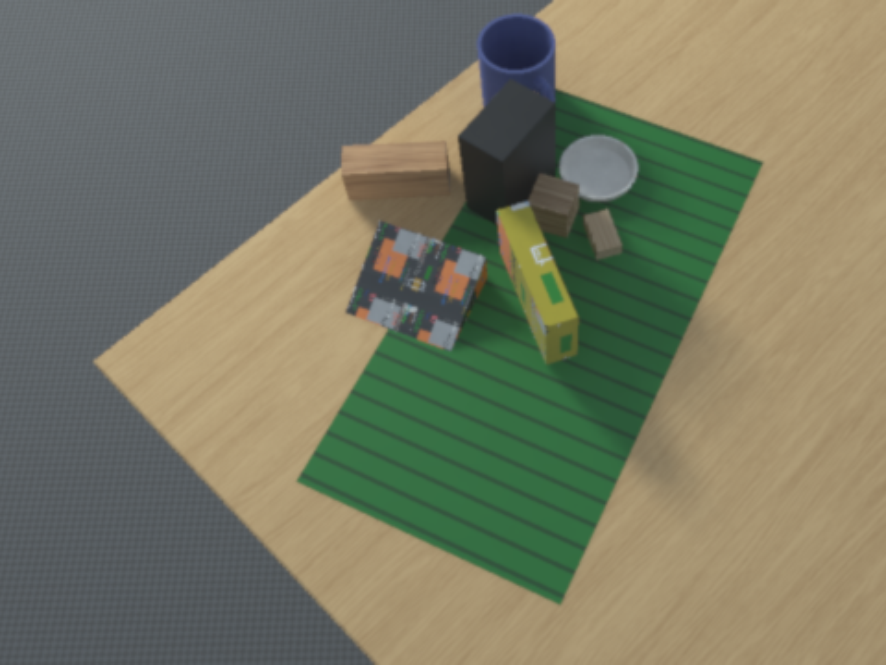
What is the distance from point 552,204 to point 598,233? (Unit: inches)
2.1 in
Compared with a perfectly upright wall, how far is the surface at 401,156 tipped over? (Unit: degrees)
90 degrees
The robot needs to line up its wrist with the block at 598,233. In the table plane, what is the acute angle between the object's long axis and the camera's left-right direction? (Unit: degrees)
76 degrees
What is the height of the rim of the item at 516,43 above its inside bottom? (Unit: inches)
3.1 in
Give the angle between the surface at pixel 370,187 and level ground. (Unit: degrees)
90 degrees
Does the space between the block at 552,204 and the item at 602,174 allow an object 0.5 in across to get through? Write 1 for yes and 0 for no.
0
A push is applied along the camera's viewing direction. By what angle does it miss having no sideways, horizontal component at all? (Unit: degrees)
29 degrees
